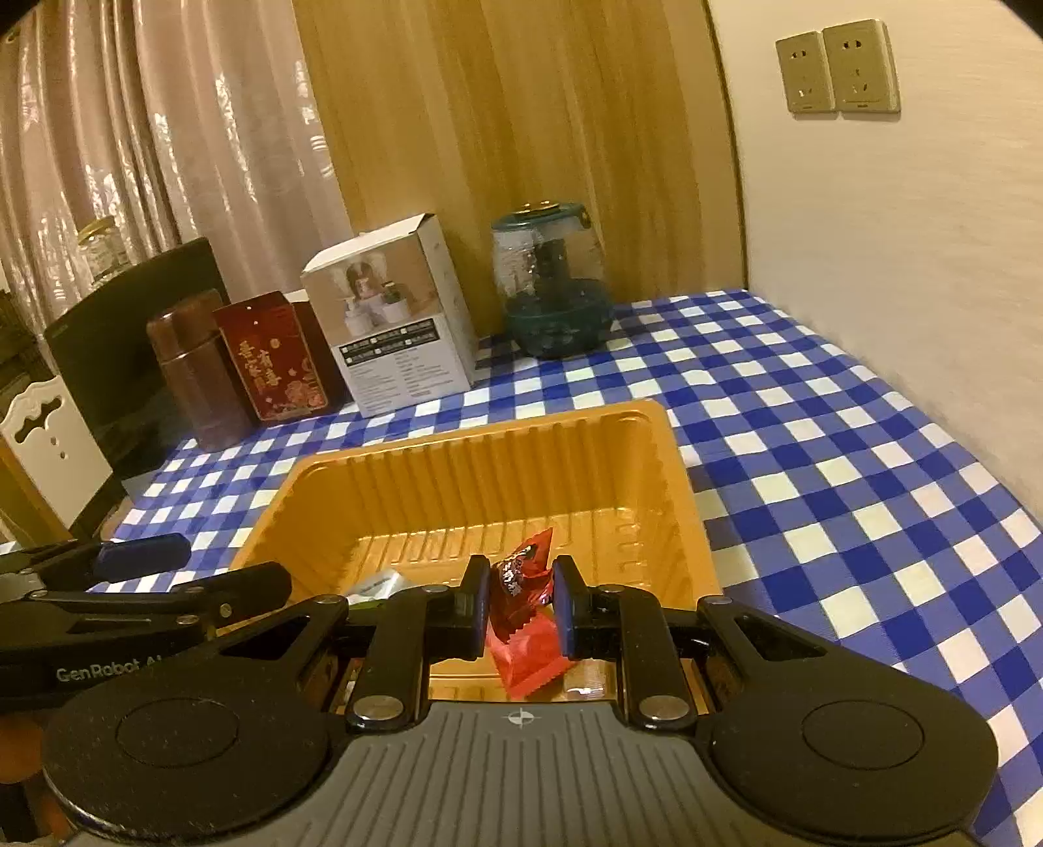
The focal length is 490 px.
The z-distance from the camera to the jar at x=548, y=262 is forty-seven centimetres.
The estimated width of the jar at x=548, y=262 is twelve centimetres.
Of the red packet at x=527, y=660 and the orange tray, the one sitting further away is the orange tray.
